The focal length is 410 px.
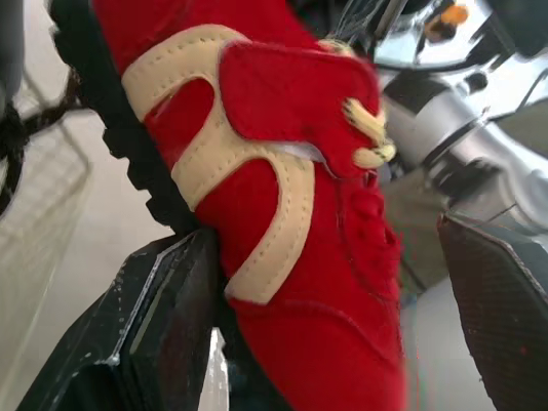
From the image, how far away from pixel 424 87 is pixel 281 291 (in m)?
0.253

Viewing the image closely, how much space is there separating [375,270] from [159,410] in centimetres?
5.4

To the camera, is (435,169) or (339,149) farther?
(435,169)

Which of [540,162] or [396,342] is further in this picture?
[540,162]

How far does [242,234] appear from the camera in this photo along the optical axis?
91 millimetres

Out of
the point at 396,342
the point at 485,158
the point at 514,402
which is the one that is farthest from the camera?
the point at 485,158

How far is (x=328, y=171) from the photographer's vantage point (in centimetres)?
9.1

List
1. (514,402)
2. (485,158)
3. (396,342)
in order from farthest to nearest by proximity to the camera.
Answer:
(485,158)
(396,342)
(514,402)

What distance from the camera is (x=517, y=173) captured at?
275 millimetres

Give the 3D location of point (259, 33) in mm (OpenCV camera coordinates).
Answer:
(-3, -38, 91)

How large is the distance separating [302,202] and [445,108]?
245 mm

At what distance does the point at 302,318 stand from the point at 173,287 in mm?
34

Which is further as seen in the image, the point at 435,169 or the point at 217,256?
the point at 435,169

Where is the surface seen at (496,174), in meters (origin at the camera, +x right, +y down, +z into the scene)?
(0.157, -0.022, 0.280)

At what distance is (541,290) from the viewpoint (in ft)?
0.206

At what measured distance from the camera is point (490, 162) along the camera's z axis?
0.283 m

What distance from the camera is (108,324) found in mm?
63

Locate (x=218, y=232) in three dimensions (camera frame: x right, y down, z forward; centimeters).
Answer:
(-1.3, 0.6, 9.3)

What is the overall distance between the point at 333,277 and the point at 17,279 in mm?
268

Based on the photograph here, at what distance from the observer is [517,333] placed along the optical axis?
0.223 feet

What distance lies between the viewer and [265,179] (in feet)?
0.292

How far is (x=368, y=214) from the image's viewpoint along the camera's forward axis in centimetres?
9.3

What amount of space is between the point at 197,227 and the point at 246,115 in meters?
0.031
